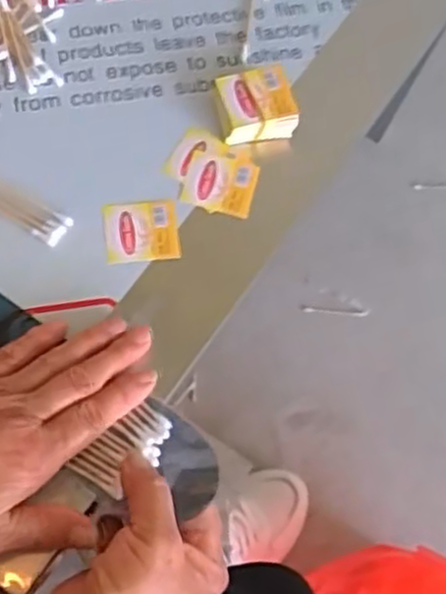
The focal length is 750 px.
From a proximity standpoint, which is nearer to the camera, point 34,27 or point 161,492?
point 161,492

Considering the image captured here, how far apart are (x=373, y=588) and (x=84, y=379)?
0.432 m

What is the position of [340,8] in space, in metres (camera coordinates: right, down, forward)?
(0.081, -0.203, 0.548)

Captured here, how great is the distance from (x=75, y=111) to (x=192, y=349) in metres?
0.180

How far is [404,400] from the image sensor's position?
3.045ft

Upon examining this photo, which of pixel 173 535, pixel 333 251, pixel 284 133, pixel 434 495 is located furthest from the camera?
pixel 333 251

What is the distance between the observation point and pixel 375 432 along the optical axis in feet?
2.994

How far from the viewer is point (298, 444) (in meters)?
0.895

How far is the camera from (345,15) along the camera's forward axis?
21.52 inches

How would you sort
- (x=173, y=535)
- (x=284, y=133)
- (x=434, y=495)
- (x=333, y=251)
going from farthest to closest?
(x=333, y=251)
(x=434, y=495)
(x=284, y=133)
(x=173, y=535)

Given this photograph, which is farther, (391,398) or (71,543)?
(391,398)

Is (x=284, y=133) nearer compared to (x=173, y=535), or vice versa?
(x=173, y=535)

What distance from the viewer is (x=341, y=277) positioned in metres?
0.981

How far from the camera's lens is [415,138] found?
1069 millimetres

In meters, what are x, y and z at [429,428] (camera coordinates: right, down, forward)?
(0.246, 0.159, 0.922)

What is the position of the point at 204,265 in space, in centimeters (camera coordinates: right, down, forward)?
(-1.2, -1.8, 45.1)

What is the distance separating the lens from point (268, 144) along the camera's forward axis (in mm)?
499

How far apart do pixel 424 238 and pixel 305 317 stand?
0.205 meters

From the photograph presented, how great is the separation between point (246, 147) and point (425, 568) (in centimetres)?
41.2

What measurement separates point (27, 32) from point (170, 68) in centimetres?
9.9

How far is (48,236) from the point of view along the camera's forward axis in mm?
444

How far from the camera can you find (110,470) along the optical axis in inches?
15.42

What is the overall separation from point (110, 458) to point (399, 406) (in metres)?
0.598
